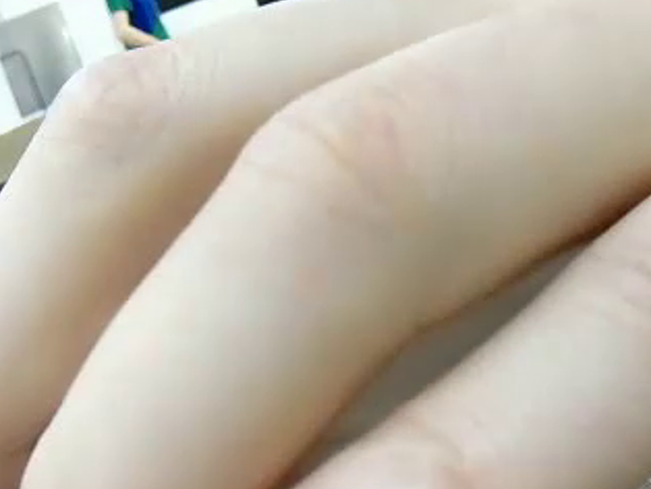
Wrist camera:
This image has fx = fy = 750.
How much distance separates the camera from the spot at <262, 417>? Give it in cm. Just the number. 6.0
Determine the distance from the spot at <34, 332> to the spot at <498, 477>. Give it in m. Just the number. 0.047
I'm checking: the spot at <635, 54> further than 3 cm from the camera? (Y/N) Y
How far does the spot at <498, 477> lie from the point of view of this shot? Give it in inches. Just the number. 2.2
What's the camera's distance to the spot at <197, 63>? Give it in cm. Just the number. 7.5
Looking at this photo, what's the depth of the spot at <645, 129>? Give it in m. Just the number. 0.064
